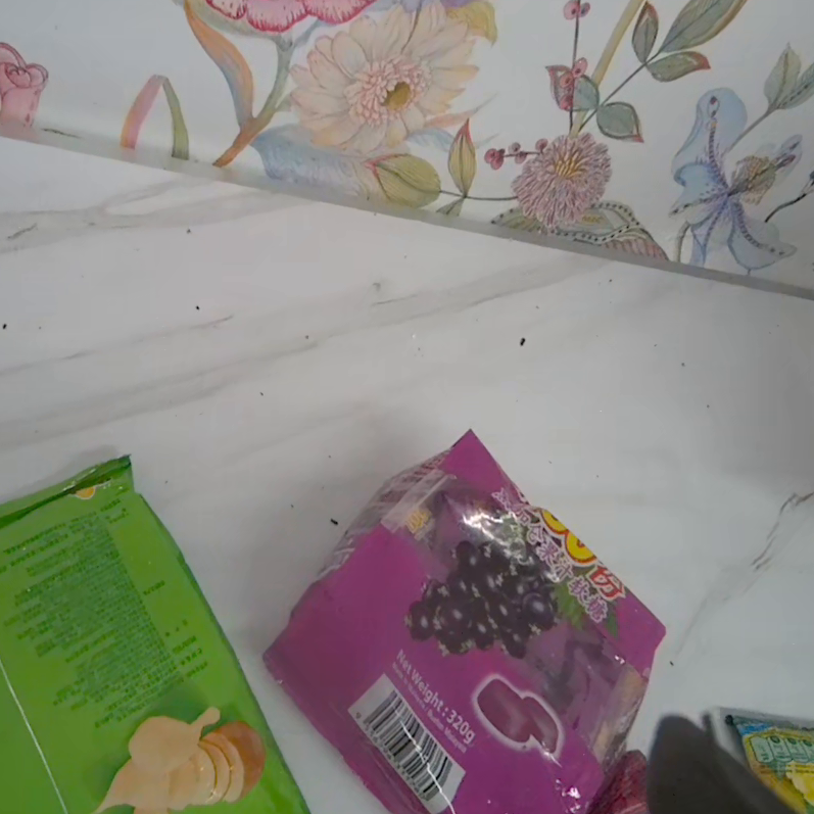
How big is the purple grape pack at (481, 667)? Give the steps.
Actual size: about 14.0 cm
Endpoints: (365, 783), (594, 556)
Apparent size = sqrt((594 - 365)^2 + (783 - 556)^2) = 322 px
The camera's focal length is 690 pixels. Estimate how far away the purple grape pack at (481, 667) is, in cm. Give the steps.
Distance from the camera = focal length * actual size / apparent size = 690 * 14.0 / 322 = 30.0 cm
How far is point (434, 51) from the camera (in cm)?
50.0
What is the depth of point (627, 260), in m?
0.642
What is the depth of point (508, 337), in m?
0.501
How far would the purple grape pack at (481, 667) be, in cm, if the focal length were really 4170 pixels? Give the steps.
Distance from the camera = focal length * actual size / apparent size = 4170 * 14.0 / 322 = 181.3 cm
